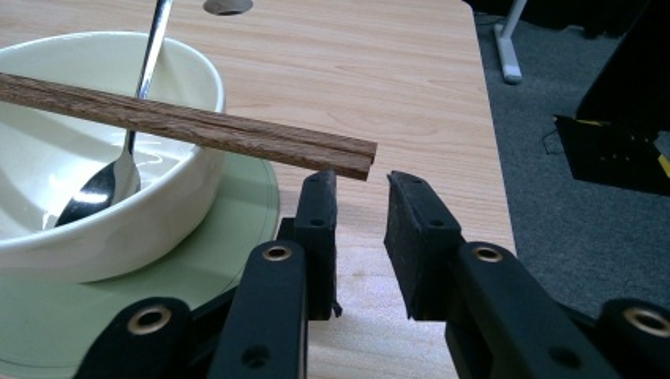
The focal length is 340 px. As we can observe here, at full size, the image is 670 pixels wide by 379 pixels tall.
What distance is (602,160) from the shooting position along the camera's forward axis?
43.57 inches

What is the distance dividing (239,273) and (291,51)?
0.209m

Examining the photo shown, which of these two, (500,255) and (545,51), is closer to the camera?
(500,255)

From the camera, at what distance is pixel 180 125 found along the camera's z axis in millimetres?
98

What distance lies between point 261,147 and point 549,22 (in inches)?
84.13

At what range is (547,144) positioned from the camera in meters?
1.175

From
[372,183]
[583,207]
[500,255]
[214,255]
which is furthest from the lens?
[583,207]

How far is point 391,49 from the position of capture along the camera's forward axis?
0.995 feet

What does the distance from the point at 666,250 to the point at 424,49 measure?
106.9 centimetres

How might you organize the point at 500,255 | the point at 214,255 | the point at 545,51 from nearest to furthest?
the point at 500,255 → the point at 214,255 → the point at 545,51

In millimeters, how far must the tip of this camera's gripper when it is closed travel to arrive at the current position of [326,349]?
70

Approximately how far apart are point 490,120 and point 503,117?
115.2 cm

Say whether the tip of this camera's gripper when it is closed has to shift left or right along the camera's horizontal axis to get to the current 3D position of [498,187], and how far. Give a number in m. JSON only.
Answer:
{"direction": "right", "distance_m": 0.090}

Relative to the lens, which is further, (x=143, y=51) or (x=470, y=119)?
(x=470, y=119)

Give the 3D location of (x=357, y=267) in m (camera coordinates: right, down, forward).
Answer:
(0.012, 0.039, 0.169)

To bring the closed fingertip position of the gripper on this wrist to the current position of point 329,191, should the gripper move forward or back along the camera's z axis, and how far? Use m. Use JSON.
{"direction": "back", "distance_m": 0.028}

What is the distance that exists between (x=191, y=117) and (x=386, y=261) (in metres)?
0.114

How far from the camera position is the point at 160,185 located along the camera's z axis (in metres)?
0.107

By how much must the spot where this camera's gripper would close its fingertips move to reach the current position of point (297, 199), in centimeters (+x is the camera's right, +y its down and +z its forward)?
(-2.9, -0.1, 8.2)

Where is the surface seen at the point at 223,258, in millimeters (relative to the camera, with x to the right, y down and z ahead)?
(-53, 33, 164)

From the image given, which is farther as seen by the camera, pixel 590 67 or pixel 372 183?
pixel 590 67

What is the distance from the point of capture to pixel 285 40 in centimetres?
30.7

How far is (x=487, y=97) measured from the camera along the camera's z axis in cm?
26.3

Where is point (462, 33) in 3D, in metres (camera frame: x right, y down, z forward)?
(0.122, -0.149, 0.327)

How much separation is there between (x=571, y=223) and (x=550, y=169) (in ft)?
0.679

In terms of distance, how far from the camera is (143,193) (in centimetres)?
10.5

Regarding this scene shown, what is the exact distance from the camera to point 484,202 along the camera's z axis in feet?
0.649
